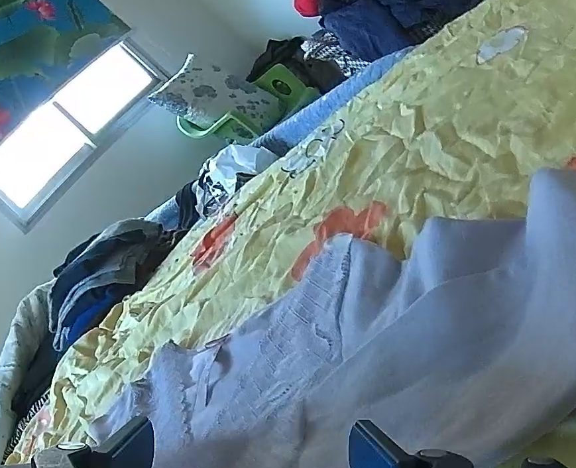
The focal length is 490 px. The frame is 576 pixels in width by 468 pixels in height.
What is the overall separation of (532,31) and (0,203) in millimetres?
2271

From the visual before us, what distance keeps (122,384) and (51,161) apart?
2.03 meters

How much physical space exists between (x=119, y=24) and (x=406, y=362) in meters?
2.78

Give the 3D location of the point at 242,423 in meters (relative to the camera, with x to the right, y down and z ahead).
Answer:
(-0.026, 0.111, 0.275)

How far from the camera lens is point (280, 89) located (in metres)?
2.44

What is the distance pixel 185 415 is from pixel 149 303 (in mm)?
400

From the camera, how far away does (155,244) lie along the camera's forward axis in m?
0.93

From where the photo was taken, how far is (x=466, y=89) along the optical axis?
42.0cm

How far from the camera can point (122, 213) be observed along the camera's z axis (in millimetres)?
2330

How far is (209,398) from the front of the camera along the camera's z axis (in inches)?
13.13

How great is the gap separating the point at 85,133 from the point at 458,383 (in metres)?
2.48

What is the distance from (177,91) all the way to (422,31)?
126.0cm

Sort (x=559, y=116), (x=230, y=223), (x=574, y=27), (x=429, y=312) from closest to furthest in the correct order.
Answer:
(x=429, y=312) < (x=559, y=116) < (x=574, y=27) < (x=230, y=223)

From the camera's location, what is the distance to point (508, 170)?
0.28 m

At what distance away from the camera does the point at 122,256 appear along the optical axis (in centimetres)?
85.2

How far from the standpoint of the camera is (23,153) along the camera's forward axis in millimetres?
2155

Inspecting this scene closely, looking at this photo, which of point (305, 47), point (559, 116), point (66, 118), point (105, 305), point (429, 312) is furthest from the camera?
point (66, 118)

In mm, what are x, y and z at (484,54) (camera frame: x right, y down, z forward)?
(198, -186, 449)

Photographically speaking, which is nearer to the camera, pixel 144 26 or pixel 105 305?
pixel 105 305

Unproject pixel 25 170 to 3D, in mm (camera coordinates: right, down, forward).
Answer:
(-1255, -349, 2150)

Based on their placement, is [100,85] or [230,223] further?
[100,85]

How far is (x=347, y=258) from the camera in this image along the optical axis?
12.74 inches

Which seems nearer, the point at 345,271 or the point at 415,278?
the point at 415,278
